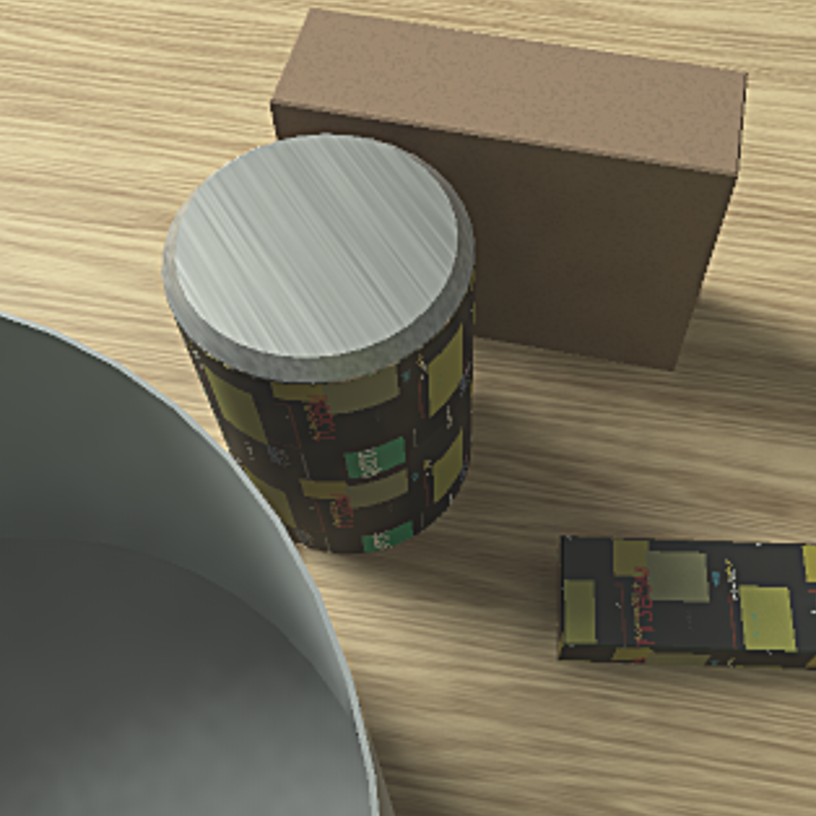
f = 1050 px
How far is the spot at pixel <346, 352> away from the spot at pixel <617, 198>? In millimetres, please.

99

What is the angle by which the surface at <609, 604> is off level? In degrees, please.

0

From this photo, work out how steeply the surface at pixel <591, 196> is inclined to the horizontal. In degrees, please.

90

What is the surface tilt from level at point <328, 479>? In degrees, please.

90

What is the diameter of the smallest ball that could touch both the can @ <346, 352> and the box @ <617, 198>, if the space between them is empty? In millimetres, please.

13

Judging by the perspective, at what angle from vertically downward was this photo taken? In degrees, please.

29

